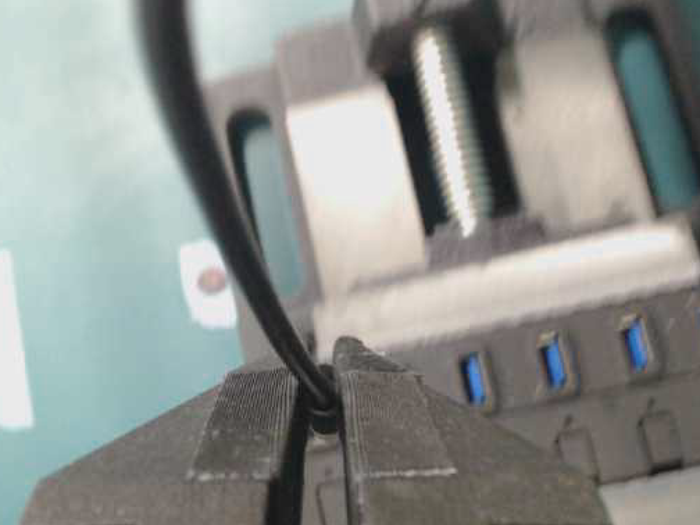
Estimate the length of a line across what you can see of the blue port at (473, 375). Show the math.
Physical size ≈ 1.3 cm
Opposite edges: (469, 356), (479, 404)
Size in pixels = √((479 - 469)² + (404 - 356)²) = 49 px
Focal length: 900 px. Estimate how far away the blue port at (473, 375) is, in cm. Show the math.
Distance from the camera = focal length · physical size / size in pixels = 900 · 1.3 / 49 = 23.9 cm
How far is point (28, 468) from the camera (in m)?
0.307
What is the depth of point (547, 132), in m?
0.268
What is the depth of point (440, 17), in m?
0.260
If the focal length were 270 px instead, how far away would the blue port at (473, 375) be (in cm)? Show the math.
Distance from the camera = focal length · physical size / size in pixels = 270 · 1.3 / 49 = 7.2 cm
